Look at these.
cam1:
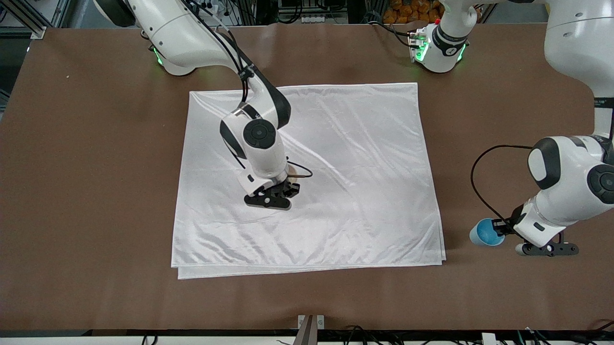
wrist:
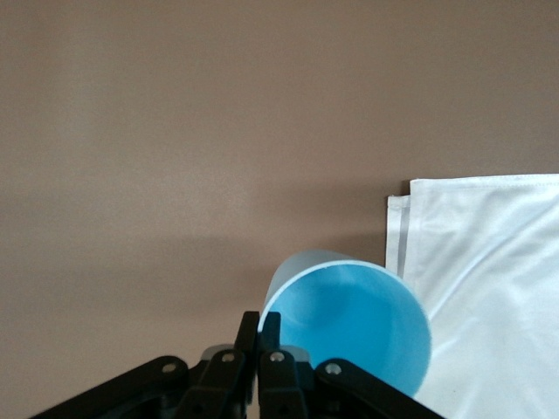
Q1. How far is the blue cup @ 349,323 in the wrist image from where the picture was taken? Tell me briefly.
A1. 0.215 metres.

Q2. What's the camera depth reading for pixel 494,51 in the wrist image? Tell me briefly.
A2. Roughly 0.301 metres from the viewpoint.

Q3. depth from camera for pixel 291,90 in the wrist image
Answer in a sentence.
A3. Pixel 291,90 in the wrist image sits about 0.308 metres away.

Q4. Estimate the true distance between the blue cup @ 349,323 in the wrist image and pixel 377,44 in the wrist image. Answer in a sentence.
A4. That's roughly 0.244 metres.

